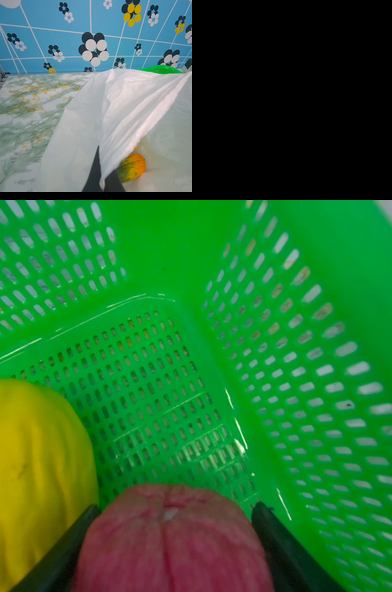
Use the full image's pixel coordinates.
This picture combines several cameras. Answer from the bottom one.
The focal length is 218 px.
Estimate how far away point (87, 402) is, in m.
0.148
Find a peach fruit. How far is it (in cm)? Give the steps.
Position in the image: (169, 542)
Edges: (85, 537), (258, 537)
Span in the image = 258 − 85 = 173 px
Physical span ≈ 5.5 cm
Depth = focal length × physical span / span in the image = 218 × 5.5 / 173 = 6.9 cm
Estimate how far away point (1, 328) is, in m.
0.134
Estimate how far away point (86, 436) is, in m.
0.118
